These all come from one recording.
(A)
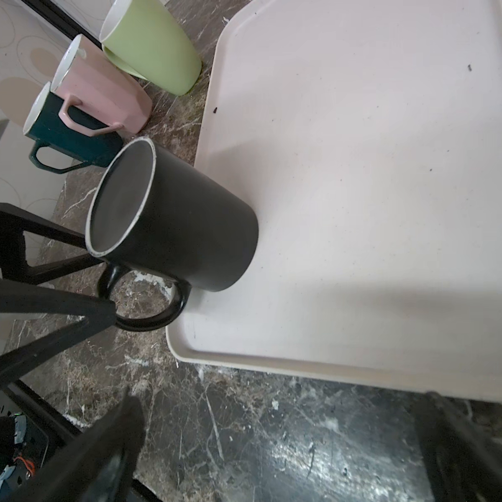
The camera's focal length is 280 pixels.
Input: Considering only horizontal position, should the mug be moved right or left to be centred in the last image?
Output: right
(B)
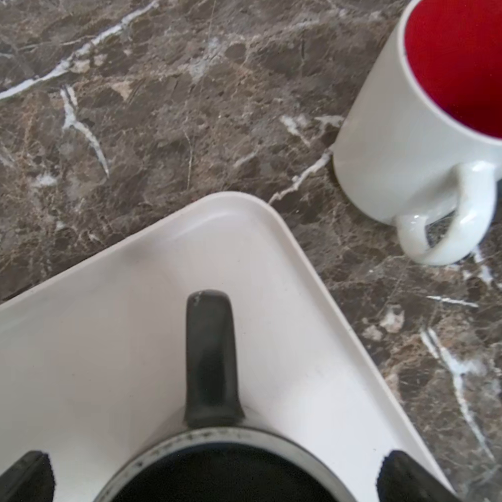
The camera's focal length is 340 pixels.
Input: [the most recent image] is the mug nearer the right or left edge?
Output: right
